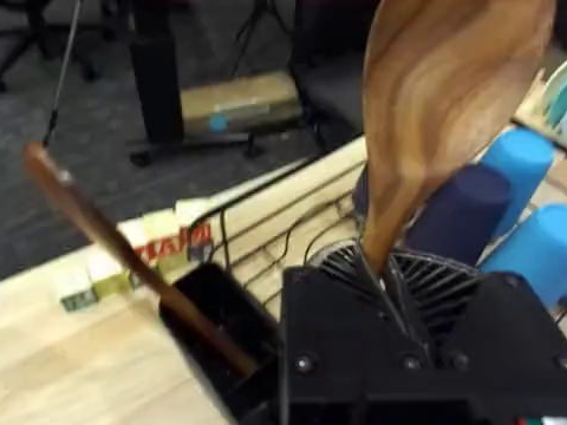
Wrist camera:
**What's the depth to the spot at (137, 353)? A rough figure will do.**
0.38 m.

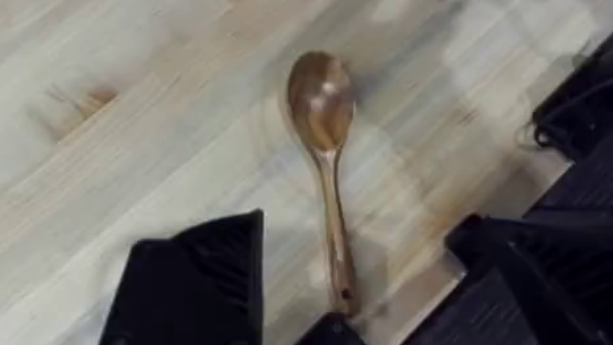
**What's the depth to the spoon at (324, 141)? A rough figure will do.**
0.47 m.

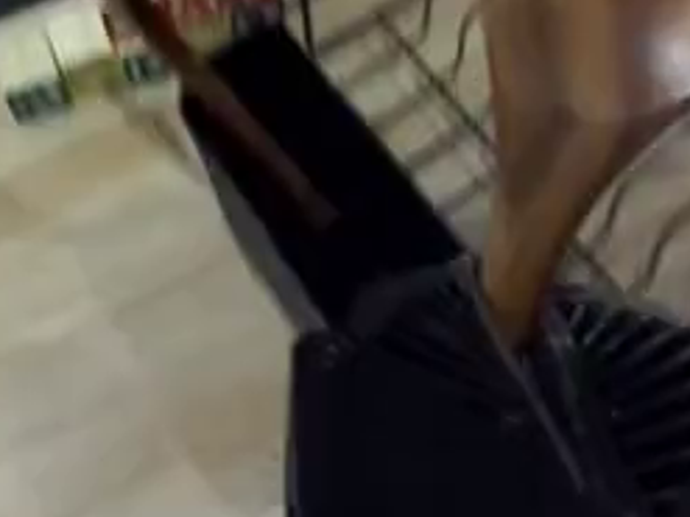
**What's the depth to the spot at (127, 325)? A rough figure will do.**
0.47 m.

